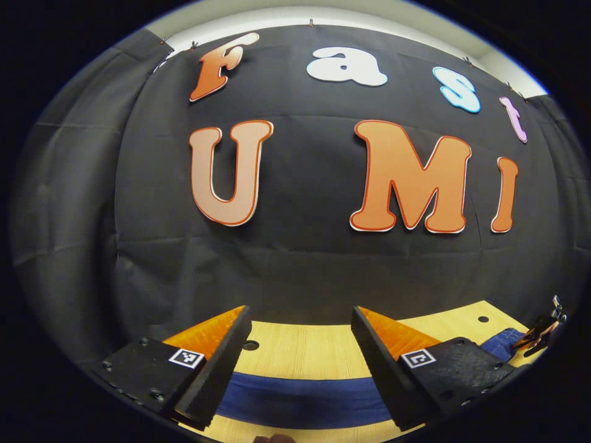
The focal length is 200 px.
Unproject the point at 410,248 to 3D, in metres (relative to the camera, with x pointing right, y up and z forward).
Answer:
(0.306, -0.079, 0.456)

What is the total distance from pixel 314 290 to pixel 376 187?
35.4 centimetres

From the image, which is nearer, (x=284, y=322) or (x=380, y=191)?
(x=380, y=191)

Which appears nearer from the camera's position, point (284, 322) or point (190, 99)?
point (190, 99)

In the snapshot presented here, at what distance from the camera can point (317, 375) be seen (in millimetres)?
364

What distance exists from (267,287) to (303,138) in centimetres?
46.3

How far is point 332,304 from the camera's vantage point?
540 mm

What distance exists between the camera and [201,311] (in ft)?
1.891

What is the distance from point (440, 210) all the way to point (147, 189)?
80.6 centimetres

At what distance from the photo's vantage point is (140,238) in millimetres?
458

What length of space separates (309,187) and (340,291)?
1.109 feet

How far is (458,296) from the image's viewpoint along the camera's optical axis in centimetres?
45.9

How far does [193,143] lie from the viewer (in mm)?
458

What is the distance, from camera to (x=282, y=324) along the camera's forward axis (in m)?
0.589

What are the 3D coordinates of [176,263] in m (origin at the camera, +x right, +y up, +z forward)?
(-0.378, -0.146, 0.534)

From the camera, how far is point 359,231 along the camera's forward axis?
0.460 metres

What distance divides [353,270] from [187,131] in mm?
650

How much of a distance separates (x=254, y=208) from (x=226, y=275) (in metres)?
0.263

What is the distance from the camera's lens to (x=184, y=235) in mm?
533

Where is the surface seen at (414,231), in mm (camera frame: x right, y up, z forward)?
(305, -26, 443)
